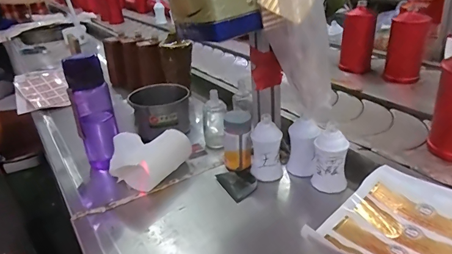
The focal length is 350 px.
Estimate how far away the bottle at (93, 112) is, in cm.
68.4
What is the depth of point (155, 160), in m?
0.633
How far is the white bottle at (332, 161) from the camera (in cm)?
59.4
